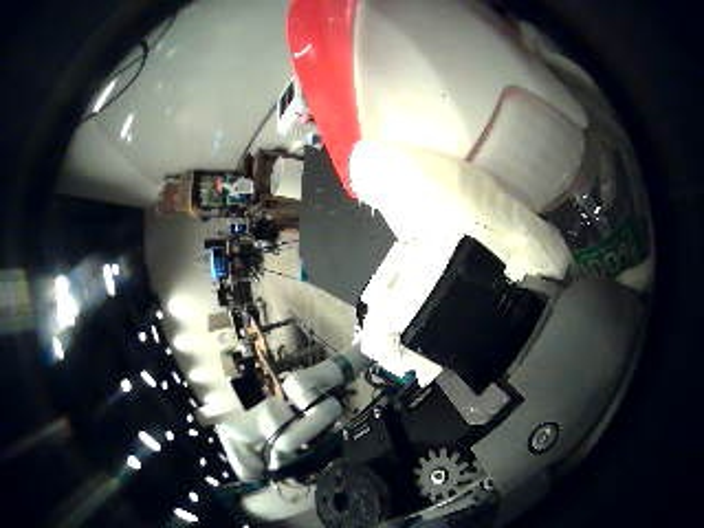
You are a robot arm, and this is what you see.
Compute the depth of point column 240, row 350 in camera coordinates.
Around 4.317 m.

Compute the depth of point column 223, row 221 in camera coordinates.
Around 4.124 m.

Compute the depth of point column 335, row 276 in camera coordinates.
Around 0.579 m.

